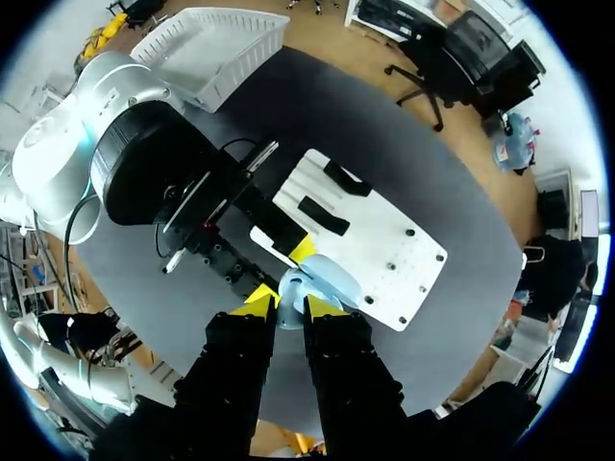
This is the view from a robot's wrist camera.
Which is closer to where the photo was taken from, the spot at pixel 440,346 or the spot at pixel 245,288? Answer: The spot at pixel 245,288.
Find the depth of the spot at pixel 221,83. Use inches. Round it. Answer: Approx. 10 in.
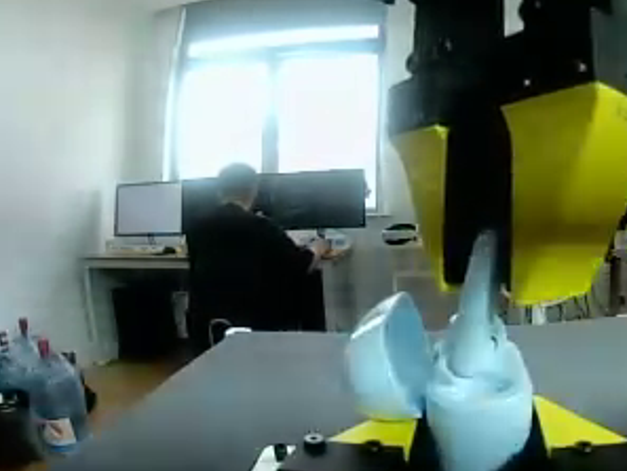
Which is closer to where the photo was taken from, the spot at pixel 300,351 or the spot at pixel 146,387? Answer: The spot at pixel 300,351.
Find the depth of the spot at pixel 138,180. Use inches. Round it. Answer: Approx. 127 in.
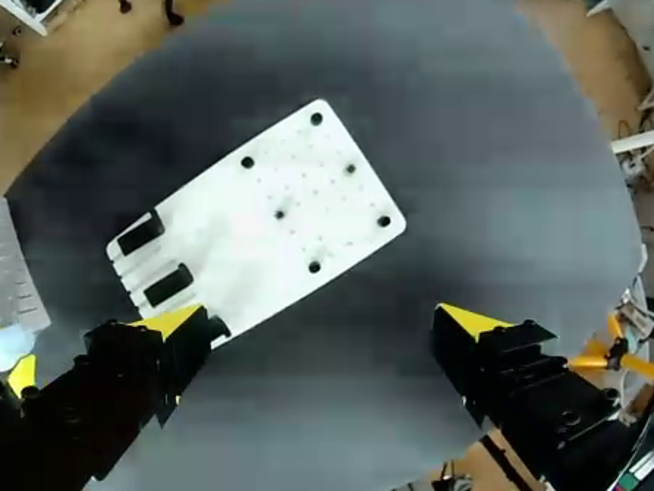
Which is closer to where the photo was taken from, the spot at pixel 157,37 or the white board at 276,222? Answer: The white board at 276,222.
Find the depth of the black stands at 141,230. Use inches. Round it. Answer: Approx. 11 in.
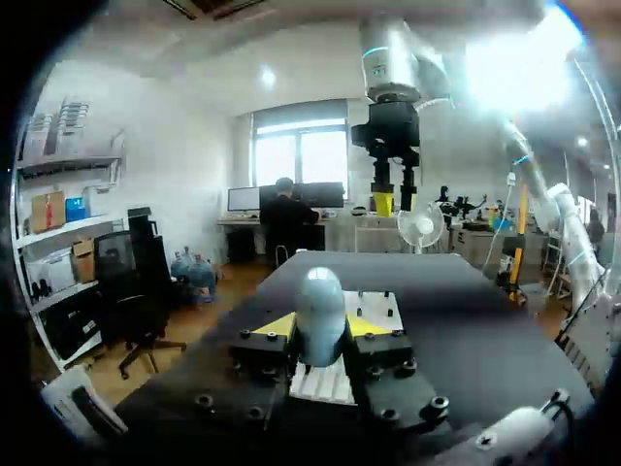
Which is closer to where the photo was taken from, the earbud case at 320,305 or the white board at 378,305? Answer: The earbud case.
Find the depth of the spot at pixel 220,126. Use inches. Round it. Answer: Approx. 104 in.
